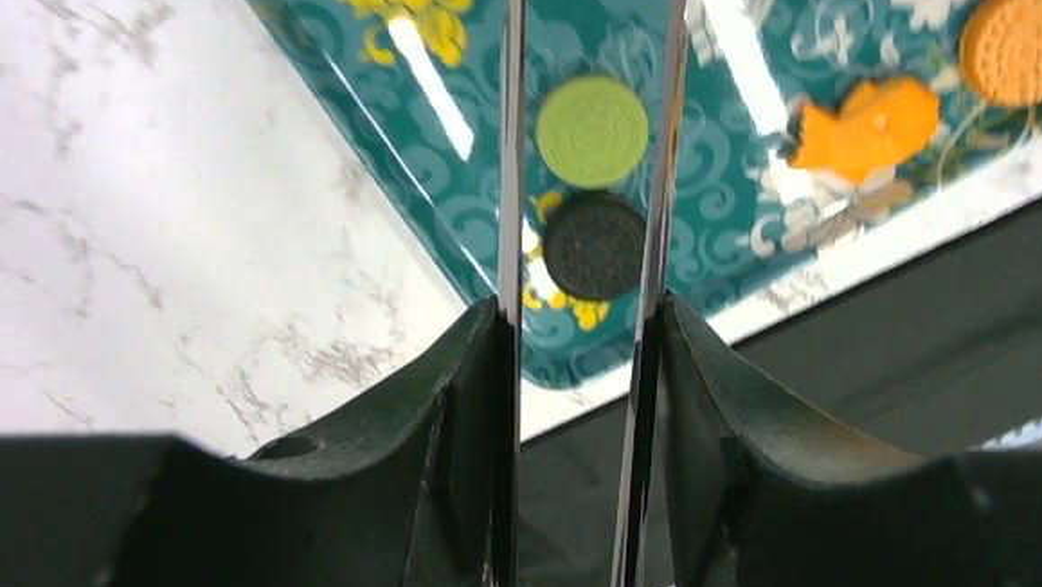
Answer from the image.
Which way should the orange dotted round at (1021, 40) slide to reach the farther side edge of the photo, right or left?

Left.

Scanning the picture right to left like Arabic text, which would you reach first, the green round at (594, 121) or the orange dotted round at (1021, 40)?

The orange dotted round.

